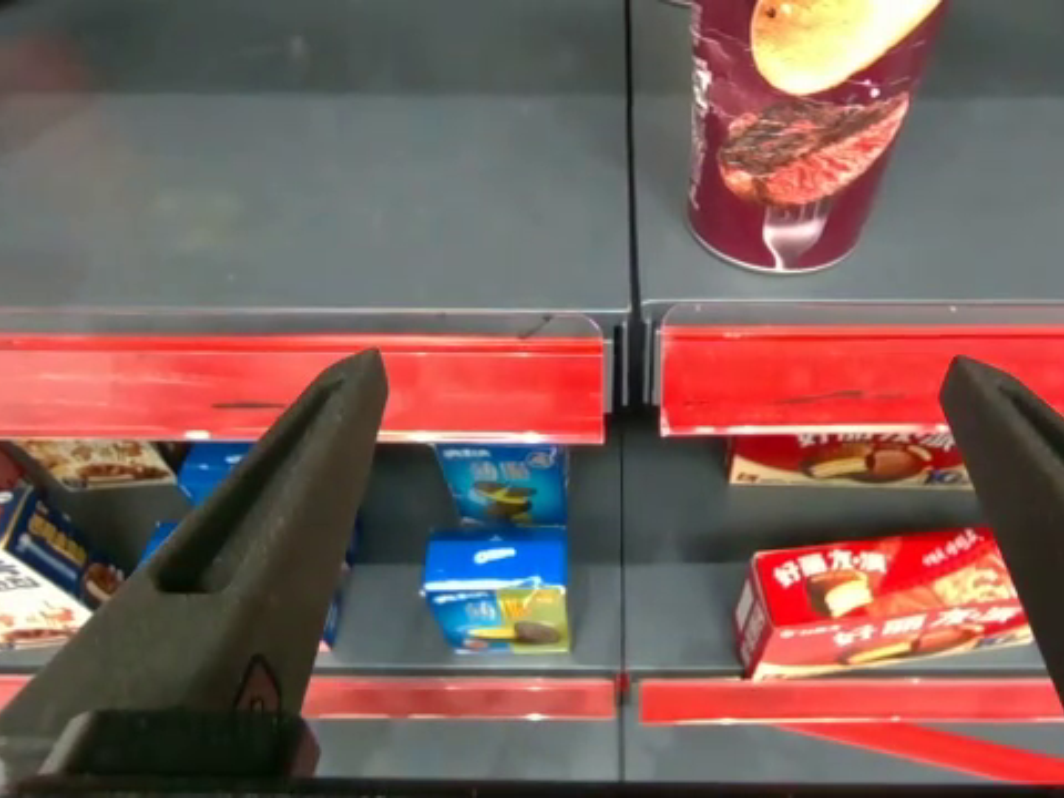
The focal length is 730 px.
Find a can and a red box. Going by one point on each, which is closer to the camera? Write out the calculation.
Can: pixel (810, 65), depth ≈ 19.4 cm
Red box: pixel (850, 606), depth ≈ 47.4 cm
Depths: 19.4 < 47.4
Closer: can
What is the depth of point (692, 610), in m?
0.579
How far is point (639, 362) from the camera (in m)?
0.249
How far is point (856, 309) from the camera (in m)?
0.243
